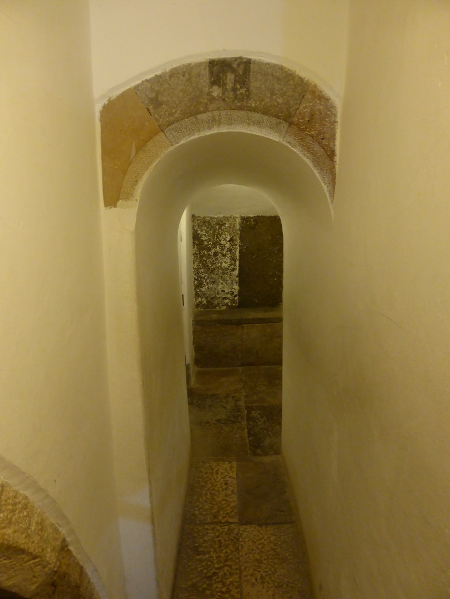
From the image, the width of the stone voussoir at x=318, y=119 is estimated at 0.16 metres.
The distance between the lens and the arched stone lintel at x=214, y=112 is 1.78 metres.
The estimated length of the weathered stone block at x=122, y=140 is 0.41 metres.
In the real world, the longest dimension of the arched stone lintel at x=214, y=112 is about 0.81 metres.
